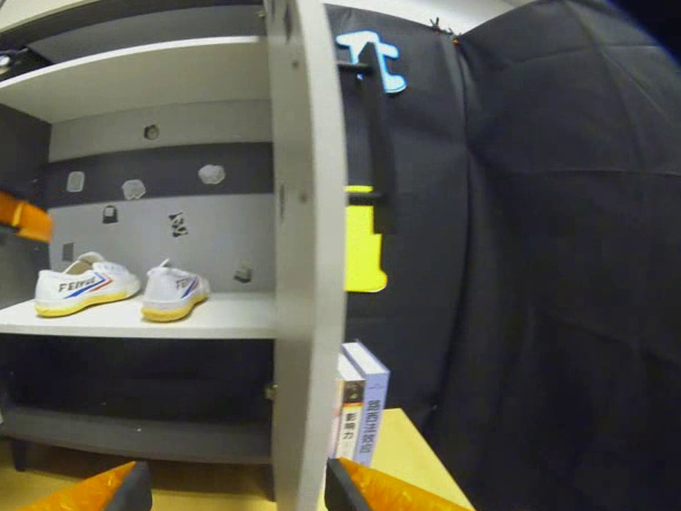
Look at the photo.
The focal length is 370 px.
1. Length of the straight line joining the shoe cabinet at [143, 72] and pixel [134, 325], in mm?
461 millimetres
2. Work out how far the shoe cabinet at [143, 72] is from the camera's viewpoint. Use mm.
456 millimetres
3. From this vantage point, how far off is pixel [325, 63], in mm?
162 millimetres
